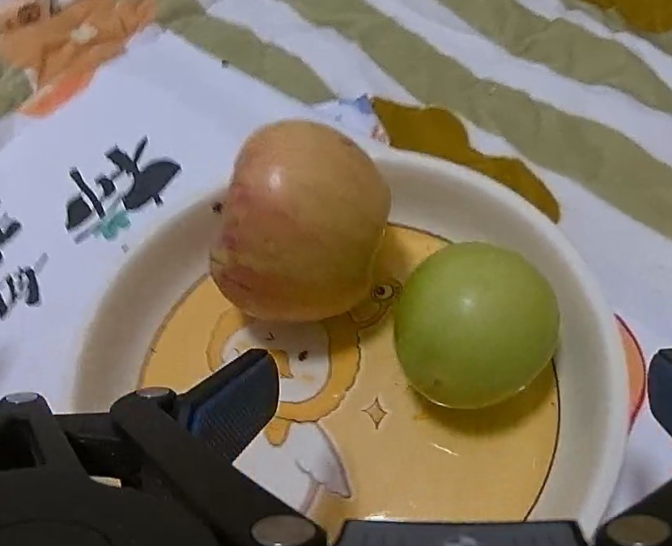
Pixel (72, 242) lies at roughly 30 cm from the camera.
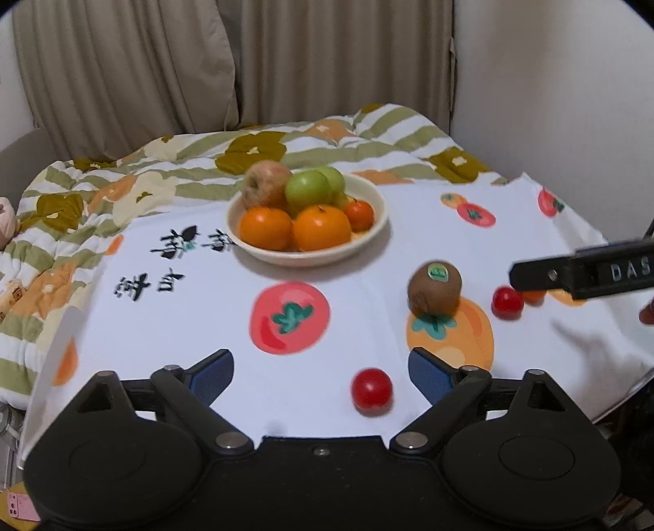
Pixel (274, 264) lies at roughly 32 cm from the camera.
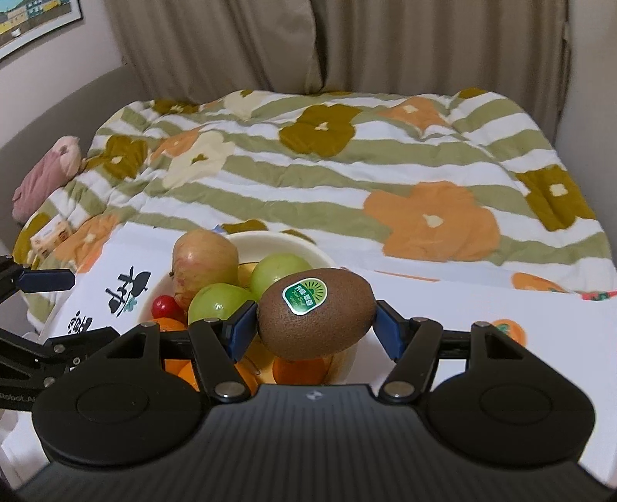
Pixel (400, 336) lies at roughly 10 cm from the camera.
